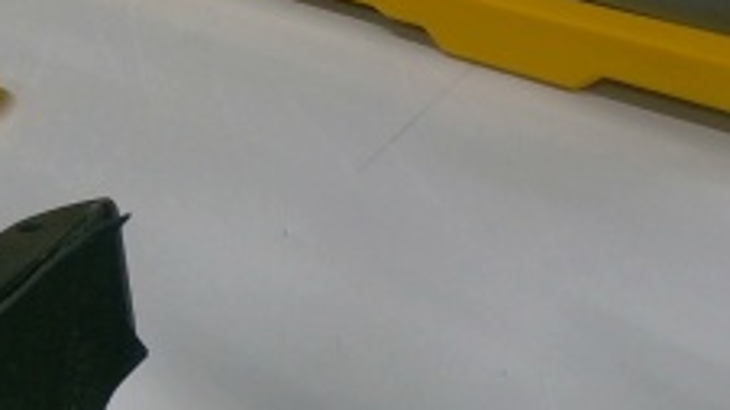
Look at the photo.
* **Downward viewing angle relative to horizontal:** 42 degrees
